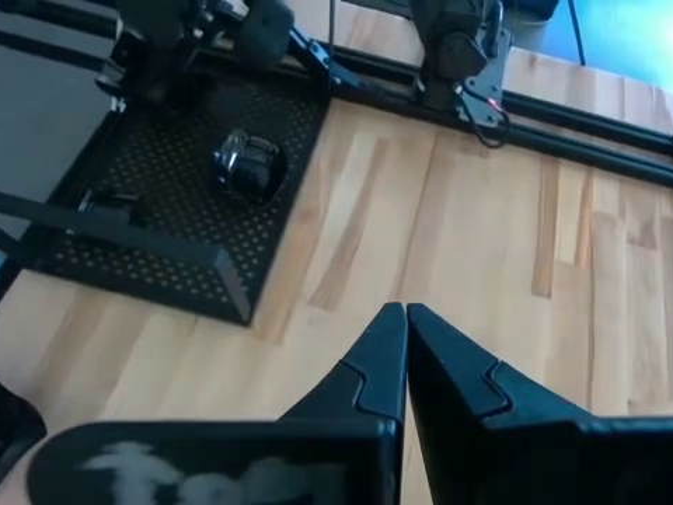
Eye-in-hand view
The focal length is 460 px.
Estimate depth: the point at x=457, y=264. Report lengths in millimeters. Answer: 502 mm.
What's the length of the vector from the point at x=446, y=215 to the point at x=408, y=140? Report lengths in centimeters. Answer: 11.4 cm.
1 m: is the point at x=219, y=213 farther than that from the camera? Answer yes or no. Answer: No.
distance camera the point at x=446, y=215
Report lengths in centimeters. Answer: 52.9 cm.
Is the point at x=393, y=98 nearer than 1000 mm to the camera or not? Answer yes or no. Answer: Yes.
